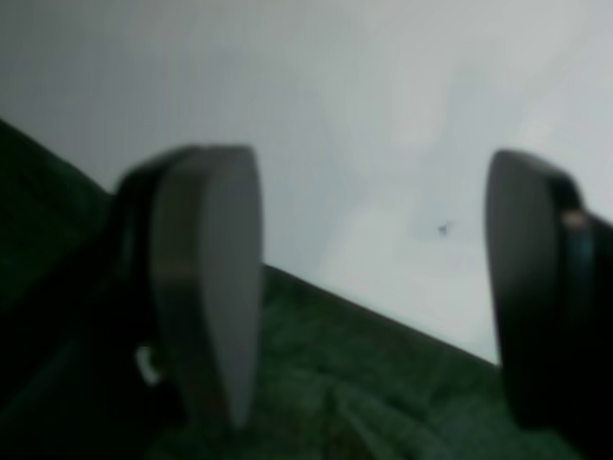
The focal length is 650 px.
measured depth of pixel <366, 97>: 29.8 cm
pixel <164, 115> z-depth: 33.0 cm
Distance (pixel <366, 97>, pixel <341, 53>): 3.0 cm
